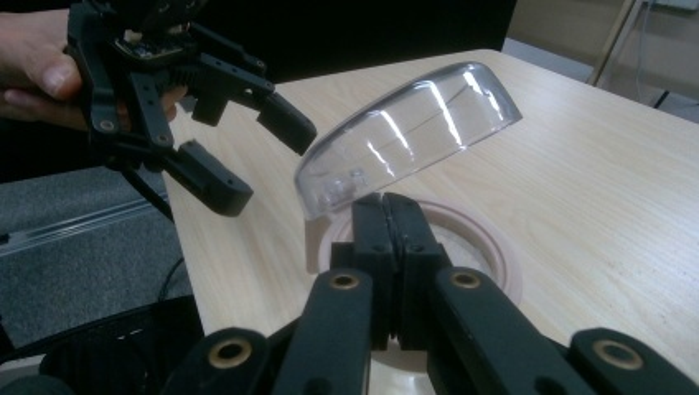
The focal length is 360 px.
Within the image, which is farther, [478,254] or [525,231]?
[525,231]

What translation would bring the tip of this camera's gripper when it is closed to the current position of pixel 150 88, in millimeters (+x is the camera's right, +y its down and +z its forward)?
(-110, -63, 71)

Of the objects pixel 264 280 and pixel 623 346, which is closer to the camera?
pixel 623 346

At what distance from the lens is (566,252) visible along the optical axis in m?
0.270

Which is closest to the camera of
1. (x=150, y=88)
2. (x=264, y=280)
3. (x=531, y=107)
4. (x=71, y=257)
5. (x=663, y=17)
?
(x=150, y=88)

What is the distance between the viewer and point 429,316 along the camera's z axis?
0.076 meters

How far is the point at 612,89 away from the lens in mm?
1558

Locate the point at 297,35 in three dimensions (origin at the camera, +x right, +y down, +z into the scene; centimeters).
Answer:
(-13.6, -43.2, 95.2)

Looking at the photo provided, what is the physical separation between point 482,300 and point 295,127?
0.202m

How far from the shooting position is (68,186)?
1.215m

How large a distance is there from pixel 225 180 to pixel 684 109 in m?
2.015

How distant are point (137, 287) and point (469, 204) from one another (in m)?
0.911

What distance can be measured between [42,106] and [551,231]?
13.99 inches

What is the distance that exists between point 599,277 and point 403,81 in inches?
14.54

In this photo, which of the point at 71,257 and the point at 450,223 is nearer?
the point at 450,223

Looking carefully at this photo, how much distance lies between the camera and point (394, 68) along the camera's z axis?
569mm

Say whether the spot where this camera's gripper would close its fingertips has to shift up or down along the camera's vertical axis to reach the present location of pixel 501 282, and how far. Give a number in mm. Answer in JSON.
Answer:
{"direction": "down", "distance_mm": 25}

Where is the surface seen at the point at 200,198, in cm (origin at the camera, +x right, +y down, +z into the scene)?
(-7.4, 0.1, 17.8)

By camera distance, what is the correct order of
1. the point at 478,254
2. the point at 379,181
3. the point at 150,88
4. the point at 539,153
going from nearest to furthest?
the point at 379,181
the point at 478,254
the point at 150,88
the point at 539,153

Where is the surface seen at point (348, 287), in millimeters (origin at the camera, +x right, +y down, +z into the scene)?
(0, 17, 68)

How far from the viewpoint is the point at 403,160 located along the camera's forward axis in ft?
0.371

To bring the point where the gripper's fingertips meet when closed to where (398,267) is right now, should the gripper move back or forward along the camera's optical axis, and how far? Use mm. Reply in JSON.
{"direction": "back", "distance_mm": 33}

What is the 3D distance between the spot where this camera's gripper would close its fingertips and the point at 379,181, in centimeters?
2.0

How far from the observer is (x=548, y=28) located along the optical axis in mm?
1724

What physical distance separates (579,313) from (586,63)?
1825 millimetres

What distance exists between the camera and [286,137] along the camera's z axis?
0.252m

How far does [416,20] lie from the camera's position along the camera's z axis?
1.112 metres
